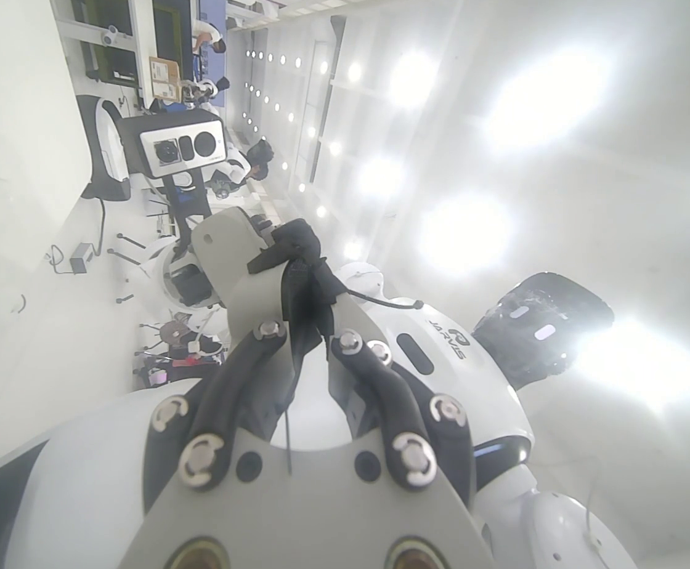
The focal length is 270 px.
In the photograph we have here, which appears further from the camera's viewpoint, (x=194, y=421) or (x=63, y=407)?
(x=63, y=407)

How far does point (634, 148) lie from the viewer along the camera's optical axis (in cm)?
264.9

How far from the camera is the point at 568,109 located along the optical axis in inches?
117.04

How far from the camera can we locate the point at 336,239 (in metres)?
5.806

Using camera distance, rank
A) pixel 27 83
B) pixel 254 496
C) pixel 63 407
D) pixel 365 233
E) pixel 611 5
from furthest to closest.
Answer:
pixel 365 233
pixel 611 5
pixel 63 407
pixel 27 83
pixel 254 496

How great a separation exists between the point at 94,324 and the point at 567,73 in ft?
16.332

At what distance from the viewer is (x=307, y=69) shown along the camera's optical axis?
567.4cm

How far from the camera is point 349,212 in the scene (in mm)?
5481

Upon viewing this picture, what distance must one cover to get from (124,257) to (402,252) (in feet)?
12.744

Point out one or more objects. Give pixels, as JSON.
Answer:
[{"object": "thin black zip tie", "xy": [381, 300]}]

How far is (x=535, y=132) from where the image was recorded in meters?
3.203

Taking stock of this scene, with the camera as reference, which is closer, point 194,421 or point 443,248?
point 194,421

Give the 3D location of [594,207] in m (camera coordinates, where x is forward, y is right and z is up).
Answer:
(2.892, 2.360, 0.753)

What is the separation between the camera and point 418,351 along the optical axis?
1.370ft

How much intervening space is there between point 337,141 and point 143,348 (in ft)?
16.243

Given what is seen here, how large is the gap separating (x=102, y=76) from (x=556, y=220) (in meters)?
4.502

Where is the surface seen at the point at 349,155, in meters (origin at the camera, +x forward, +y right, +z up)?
(5.276, 0.042, 2.540)

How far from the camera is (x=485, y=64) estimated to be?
3.529m
